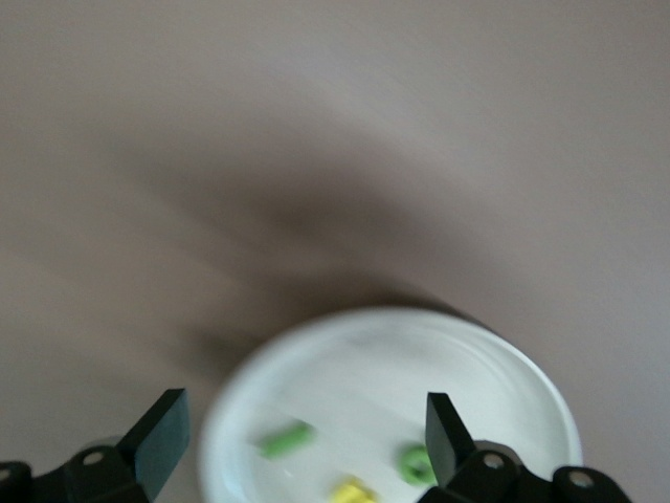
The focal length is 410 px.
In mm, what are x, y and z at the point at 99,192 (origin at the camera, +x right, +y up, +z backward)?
(-120, 31, -203)

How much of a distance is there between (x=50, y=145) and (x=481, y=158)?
21.0cm

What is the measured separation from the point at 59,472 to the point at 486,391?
195mm

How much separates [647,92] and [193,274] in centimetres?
23.4

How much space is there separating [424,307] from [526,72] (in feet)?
0.398

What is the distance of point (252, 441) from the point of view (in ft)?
0.748

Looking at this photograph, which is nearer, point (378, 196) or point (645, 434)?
point (378, 196)

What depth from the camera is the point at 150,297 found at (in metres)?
0.216

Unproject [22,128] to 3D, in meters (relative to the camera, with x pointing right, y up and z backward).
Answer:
(-0.153, 0.061, -0.195)

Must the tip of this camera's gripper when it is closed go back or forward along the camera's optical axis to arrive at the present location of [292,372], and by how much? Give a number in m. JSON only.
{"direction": "forward", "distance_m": 0.053}

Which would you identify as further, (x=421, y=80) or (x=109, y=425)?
(x=109, y=425)

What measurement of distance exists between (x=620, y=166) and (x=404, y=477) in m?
0.202

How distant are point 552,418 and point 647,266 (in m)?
0.092

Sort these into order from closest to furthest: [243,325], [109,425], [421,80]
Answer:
1. [421,80]
2. [243,325]
3. [109,425]

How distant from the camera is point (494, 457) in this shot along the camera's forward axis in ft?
0.340

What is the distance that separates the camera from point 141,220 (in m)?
0.206

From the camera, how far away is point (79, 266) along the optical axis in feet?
0.700

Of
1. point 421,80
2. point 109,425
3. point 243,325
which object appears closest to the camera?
point 421,80

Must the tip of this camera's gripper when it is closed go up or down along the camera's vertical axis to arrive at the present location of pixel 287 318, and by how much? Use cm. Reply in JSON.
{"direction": "up", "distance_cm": 2.5}

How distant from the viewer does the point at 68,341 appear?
22.5cm

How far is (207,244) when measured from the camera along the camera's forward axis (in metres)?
0.208

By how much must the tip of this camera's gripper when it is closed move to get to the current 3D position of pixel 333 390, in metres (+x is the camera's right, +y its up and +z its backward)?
(0.008, -0.016, -0.059)

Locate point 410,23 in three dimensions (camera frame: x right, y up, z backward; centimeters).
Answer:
(3.2, 10.2, -17.9)

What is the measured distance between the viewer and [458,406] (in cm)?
22.5

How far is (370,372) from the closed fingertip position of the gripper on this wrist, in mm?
63

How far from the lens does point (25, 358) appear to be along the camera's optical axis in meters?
0.229

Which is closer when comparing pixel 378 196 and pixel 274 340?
pixel 378 196
